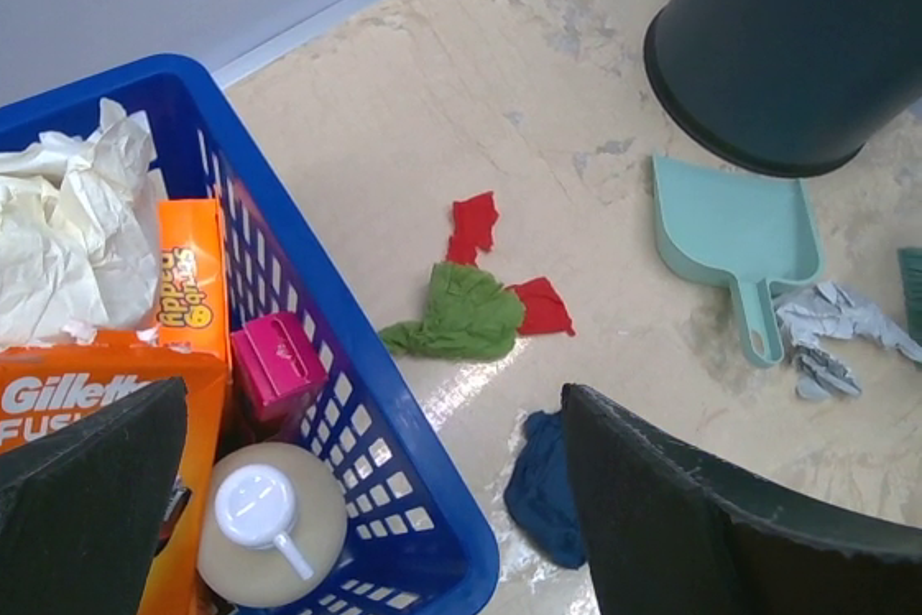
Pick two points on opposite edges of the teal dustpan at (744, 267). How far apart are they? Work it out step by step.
Physical size ≈ 13.0 cm
Opposite edges: (659, 252), (815, 280)
Size in pixels = √((815 − 659)² + (280 − 252)²) = 158 px
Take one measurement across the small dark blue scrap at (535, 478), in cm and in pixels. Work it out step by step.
Physical size ≈ 9.3 cm
Opposite edges: (525, 421), (550, 560)
Size in pixels = √((550 − 525)² + (560 − 421)²) = 141 px
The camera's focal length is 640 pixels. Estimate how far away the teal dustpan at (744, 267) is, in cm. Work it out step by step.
Distance = focal length × physical size / size in pixels = 640 × 13.0 / 158 = 52.7 cm
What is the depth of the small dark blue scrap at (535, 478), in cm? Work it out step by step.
Distance = focal length × physical size / size in pixels = 640 × 9.3 / 141 = 42.2 cm
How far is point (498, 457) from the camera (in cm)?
45.2
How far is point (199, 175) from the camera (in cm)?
35.3
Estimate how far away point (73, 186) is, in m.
0.265
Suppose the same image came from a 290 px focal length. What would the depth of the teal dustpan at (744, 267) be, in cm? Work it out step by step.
Distance = focal length × physical size / size in pixels = 290 × 13.0 / 158 = 23.9 cm
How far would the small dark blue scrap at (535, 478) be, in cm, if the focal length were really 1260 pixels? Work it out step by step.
Distance = focal length × physical size / size in pixels = 1260 × 9.3 / 141 = 83.1 cm
